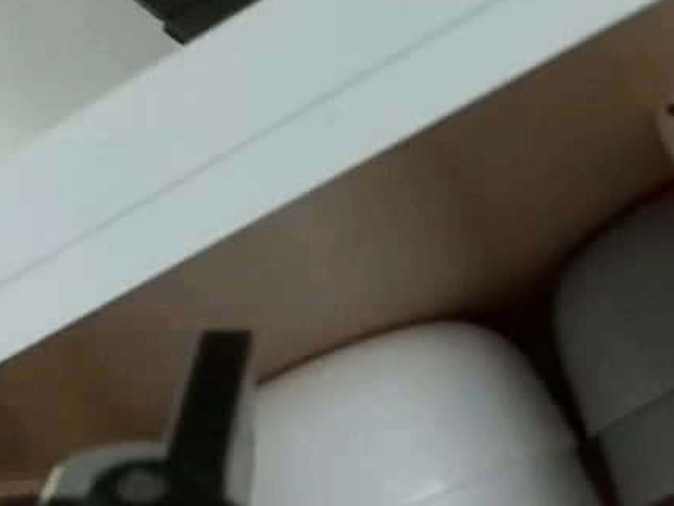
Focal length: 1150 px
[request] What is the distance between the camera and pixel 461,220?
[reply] 34.2 centimetres, roughly.
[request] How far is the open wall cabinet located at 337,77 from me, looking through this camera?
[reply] The depth is 27.0 centimetres.
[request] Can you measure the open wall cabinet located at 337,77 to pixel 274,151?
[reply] Roughly 2.3 centimetres in a straight line.
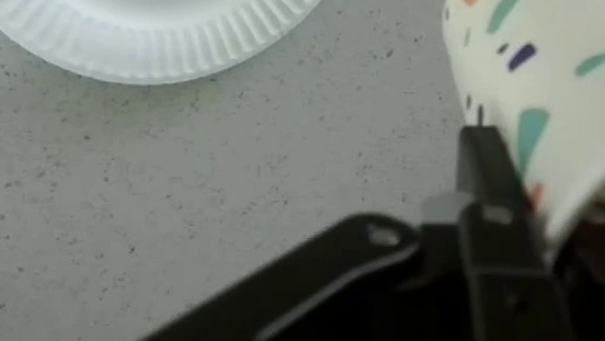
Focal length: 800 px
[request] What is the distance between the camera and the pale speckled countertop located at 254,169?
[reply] 53.1 centimetres, roughly.
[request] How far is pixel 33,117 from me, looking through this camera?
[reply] The depth is 44.4 centimetres.
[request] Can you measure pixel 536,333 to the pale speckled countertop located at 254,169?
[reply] Roughly 44.2 centimetres in a straight line.
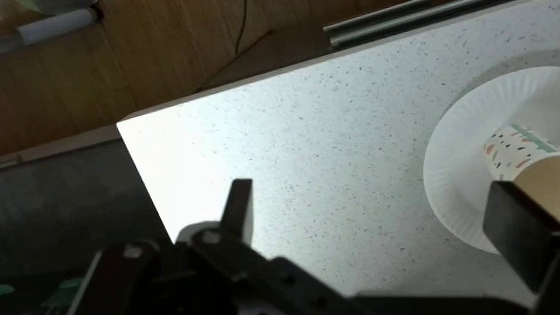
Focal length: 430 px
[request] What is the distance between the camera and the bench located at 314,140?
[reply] 51.1 centimetres, roughly.
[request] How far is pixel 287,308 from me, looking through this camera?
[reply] The depth is 8.4 centimetres.
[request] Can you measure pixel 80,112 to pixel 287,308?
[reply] Roughly 163.2 centimetres in a straight line.
